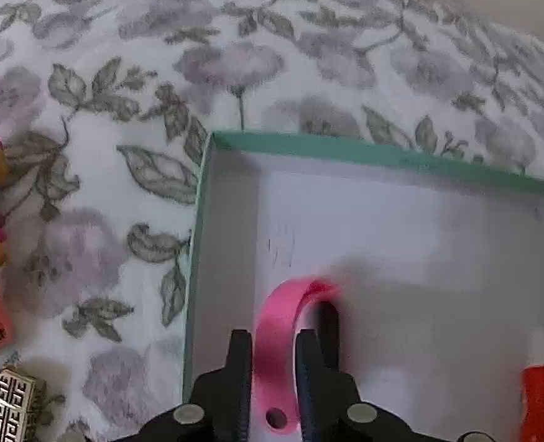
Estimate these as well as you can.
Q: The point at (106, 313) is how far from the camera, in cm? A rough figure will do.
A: Approximately 17 cm.
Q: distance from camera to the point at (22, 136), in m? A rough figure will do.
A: Estimated at 0.20 m.
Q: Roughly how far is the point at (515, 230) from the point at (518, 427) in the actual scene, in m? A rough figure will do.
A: Approximately 0.13 m.
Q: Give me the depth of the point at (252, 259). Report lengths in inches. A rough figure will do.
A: 7 in from the camera.
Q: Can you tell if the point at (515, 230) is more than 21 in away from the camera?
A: No
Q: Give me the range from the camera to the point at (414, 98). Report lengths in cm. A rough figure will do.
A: It's 25 cm away.
